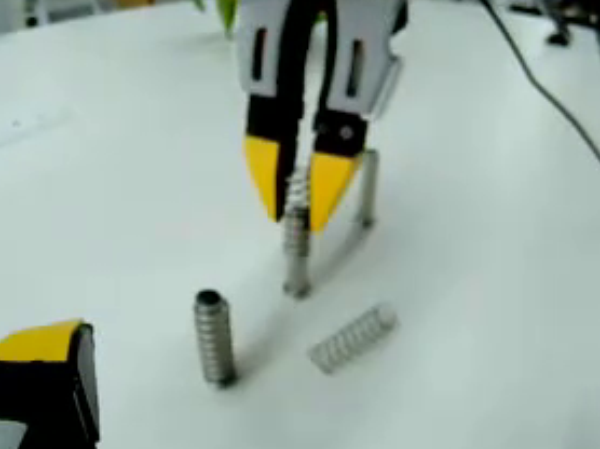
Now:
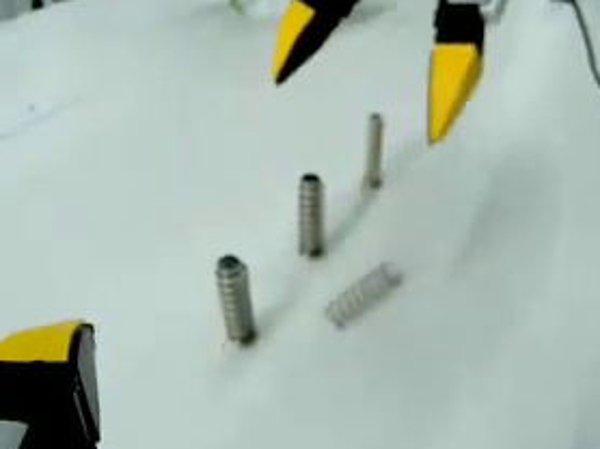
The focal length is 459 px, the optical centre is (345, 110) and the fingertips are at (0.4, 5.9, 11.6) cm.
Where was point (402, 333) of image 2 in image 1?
[395, 378]
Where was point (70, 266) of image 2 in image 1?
[50, 277]
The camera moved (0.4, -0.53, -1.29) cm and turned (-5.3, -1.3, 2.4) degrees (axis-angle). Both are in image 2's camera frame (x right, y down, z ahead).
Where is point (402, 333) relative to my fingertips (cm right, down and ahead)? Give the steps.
Match in image 1: (395, 378)
Lens distortion: too large to triangulate
Estimated depth: about 22.7 cm
Right of the camera: about 3.1 cm
Down from the camera: about 12.1 cm
Offset = (right, down, depth) - fingertips = (3.1, 12.1, 22.7) - (0.4, 5.9, 11.6) = (2.7, 6.2, 11.1) cm
Would the fingertips close on that exact spot? no
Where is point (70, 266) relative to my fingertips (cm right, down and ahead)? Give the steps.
Match in image 1: (50, 277)
Lens distortion: too large to triangulate
Estimated depth: about 24.9 cm
Right of the camera: about -18.1 cm
Down from the camera: about 10.3 cm
Offset = (right, down, depth) - fingertips = (-18.1, 10.3, 24.9) - (0.4, 5.9, 11.6) = (-18.5, 4.4, 13.3) cm
Would the fingertips close on that exact spot? no
